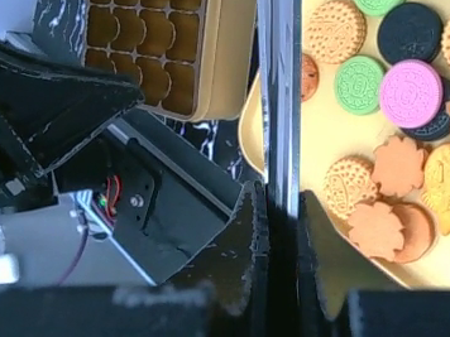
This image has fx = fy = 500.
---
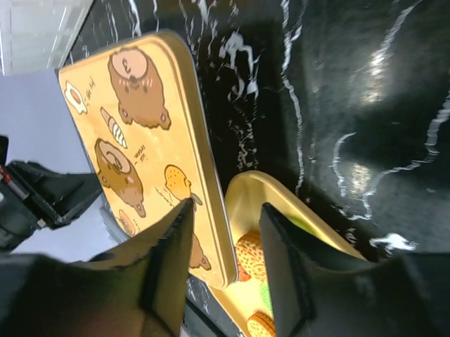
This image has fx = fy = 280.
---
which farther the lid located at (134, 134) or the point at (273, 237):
The lid located at (134, 134).
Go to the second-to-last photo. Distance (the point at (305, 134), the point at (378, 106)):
7.3 centimeters.
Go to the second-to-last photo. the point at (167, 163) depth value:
55.6 centimeters.
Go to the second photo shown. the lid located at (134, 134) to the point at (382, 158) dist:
16.3 centimeters.
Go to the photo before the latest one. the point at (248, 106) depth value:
42.9 centimeters.
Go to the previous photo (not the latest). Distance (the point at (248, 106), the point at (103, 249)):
30.6 centimeters.
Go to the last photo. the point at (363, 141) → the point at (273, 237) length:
8.1 centimeters.
